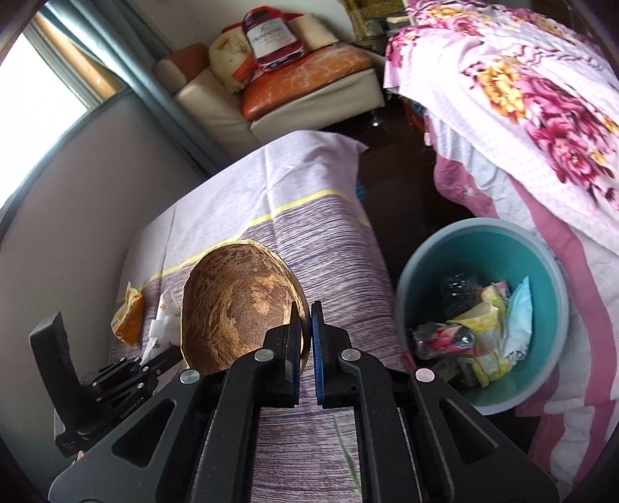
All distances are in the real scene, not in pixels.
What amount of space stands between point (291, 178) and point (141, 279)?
394 millimetres

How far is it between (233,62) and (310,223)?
1271 millimetres

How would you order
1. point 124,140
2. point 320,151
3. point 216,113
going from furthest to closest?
point 216,113
point 124,140
point 320,151

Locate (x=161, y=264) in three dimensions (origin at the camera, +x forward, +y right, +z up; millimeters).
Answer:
(416, -289, -30)

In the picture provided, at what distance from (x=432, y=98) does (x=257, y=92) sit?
897 mm

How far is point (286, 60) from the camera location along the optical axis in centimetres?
95.3

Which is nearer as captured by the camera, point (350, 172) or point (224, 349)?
point (224, 349)

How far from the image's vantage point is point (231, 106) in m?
0.92

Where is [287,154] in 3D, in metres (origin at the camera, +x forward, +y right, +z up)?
(0.390, -0.033, 0.165)

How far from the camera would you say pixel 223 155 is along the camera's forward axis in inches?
41.36

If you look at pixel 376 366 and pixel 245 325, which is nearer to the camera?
pixel 376 366

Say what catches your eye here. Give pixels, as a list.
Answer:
- floral quilt (542, 96)
- teal trash bin (542, 271)

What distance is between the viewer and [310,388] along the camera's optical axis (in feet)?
0.64

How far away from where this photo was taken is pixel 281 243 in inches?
11.64

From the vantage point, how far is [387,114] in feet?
3.70

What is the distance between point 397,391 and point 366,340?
14.3 cm

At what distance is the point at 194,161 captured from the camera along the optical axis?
3.475ft

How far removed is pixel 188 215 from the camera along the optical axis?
0.45 metres
